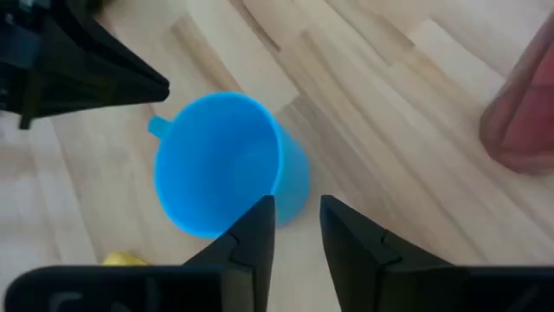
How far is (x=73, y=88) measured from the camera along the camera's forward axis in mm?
155

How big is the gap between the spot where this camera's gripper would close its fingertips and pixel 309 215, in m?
0.128

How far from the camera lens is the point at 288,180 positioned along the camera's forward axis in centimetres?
16.4

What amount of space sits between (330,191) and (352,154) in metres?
0.035

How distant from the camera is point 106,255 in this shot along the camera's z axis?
29.5 centimetres

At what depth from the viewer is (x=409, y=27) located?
23.7 cm

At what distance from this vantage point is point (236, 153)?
0.238 metres

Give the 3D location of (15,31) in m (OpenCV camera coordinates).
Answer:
(-0.112, -0.055, 0.120)

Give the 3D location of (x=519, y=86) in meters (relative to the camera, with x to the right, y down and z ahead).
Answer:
(0.125, -0.037, 0.141)

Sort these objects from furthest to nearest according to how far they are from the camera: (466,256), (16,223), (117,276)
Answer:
1. (16,223)
2. (466,256)
3. (117,276)

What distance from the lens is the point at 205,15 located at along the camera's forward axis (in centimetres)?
31.8

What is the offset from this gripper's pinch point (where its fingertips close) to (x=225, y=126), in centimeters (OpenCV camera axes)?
(-4.7, -4.2, 10.2)

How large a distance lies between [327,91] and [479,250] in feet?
0.540

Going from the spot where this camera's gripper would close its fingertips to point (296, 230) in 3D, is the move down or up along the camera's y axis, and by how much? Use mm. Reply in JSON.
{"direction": "down", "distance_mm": 41}

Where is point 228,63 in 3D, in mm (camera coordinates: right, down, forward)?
(-49, -99, 293)

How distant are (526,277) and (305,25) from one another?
27.7 cm

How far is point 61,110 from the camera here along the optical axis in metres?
0.161

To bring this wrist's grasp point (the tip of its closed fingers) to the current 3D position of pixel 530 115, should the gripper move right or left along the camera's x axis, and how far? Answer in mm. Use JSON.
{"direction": "right", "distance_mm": 116}

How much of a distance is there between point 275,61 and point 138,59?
13.5cm

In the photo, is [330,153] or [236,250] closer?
[236,250]

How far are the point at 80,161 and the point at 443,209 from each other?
38.5 centimetres

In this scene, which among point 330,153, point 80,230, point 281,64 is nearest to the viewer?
point 330,153

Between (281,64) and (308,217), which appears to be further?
(281,64)

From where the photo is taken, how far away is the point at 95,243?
30.4 cm

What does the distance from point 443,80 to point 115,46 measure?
0.235 meters

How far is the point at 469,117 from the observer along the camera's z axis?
0.680ft

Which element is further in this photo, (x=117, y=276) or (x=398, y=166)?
(x=398, y=166)
